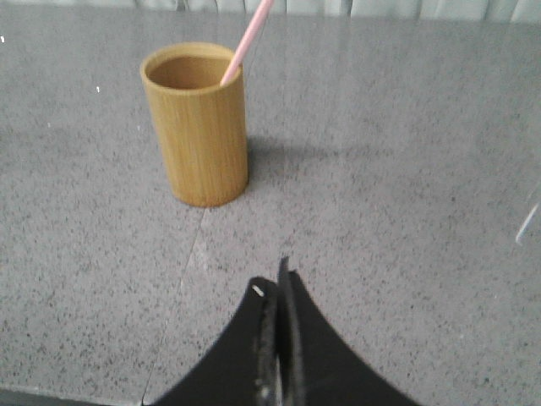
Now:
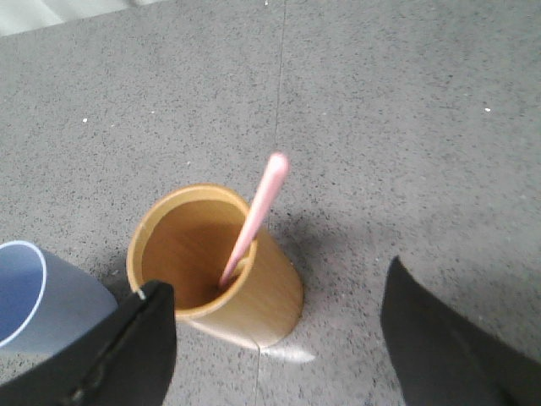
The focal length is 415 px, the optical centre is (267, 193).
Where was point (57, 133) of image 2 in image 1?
[49, 63]
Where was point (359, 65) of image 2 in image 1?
[312, 64]
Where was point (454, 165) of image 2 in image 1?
[370, 123]
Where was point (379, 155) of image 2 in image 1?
[319, 112]
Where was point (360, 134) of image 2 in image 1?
[307, 99]
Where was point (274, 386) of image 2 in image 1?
[213, 232]
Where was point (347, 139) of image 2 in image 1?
[297, 101]
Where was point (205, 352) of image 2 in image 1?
[157, 208]
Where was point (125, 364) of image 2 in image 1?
on the gripper
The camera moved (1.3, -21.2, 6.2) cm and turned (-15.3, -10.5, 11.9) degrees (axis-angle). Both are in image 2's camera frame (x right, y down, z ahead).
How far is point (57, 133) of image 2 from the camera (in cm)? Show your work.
Same point in image 1: (49, 63)
Lens distortion: small
With the camera's turn undone = (49, 63) rotated by (15.3, 10.5, -11.9) degrees = (87, -11)
Parallax in y = -11 - 133 = -144 px
Pixels from centre = -11 - 193 = -204 px
Depth = (focal length × move down - pixels from centre × move ahead) / parallax = (415 × (-21.2) - (-204) × 6.2) / (-144) = (-8798 - (-1264.8)) / (-144) = -7533.2 / (-144) = 52.3 cm
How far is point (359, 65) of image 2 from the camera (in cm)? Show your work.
Same point in image 1: (312, 64)
Lens distortion: small
With the camera's turn undone = (312, 64) rotated by (15.3, 10.5, -11.9) degrees = (357, -96)
Parallax in y = -96 - 65 = -161 px
Pixels from centre = -96 - 193 = -289 px
Depth = (focal length × move down - pixels from centre × move ahead) / parallax = (415 × (-21.2) - (-289) × 6.2) / (-161) = (-8798 - (-1791.8)) / (-161) = -7006.2 / (-161) = 43.5 cm
